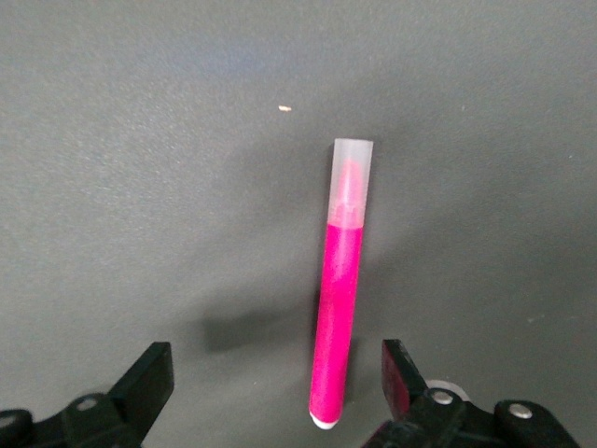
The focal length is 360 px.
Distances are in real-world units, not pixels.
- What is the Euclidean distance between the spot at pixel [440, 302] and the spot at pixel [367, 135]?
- Straight line: 8.7 centimeters.
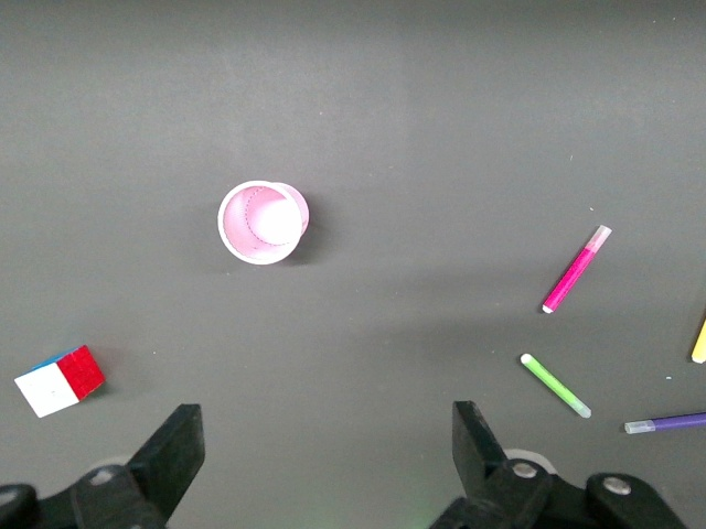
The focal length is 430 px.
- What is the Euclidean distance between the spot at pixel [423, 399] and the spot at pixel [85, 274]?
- Straight line: 49.3 centimeters.
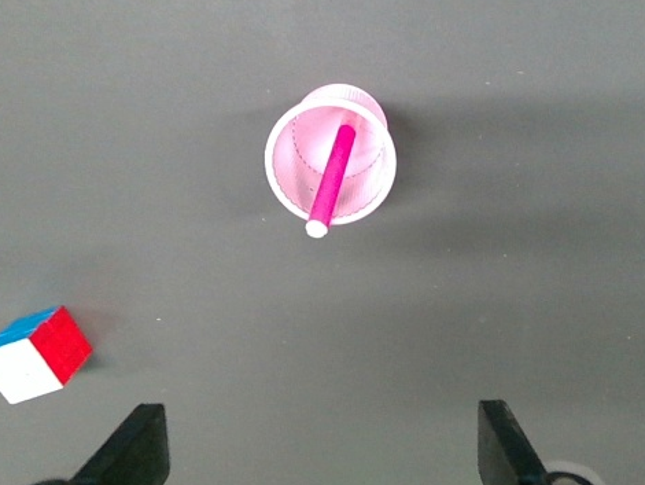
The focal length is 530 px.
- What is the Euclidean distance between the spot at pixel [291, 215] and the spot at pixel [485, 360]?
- Straight line: 24.7 centimeters.
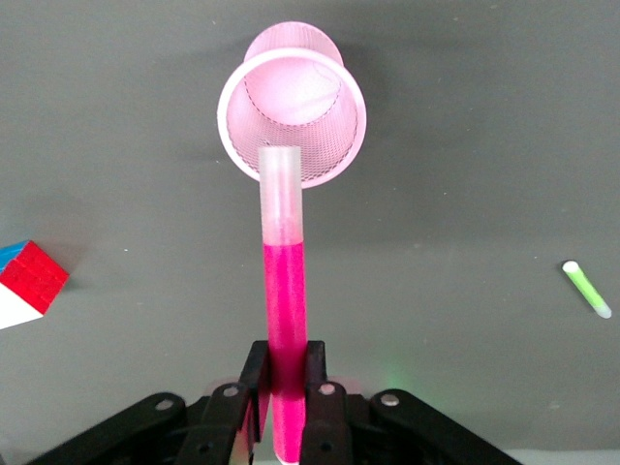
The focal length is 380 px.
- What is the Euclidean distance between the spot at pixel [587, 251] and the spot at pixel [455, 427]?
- Straight line: 44.5 centimeters.
